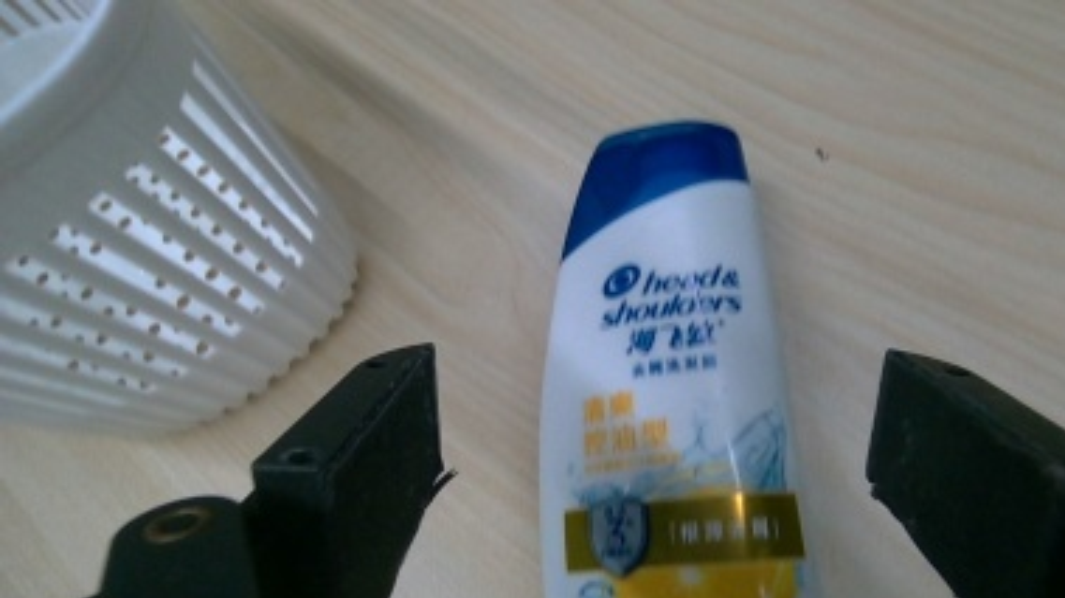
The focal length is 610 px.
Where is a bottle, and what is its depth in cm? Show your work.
Position in the image: (673, 422)
Opposite edges: (542, 420), (785, 393)
Size in the image = sqrt((785 - 542)^2 + (420 - 393)^2) = 244 px
Physical size: about 5.5 cm
Distance from the camera = focal length * physical size / size in the image = 610 * 5.5 / 244 = 13.8 cm
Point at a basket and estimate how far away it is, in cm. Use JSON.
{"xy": [133, 223], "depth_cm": 11.7}
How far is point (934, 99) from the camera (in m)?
0.196
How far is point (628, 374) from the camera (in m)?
0.138
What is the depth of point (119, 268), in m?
0.118
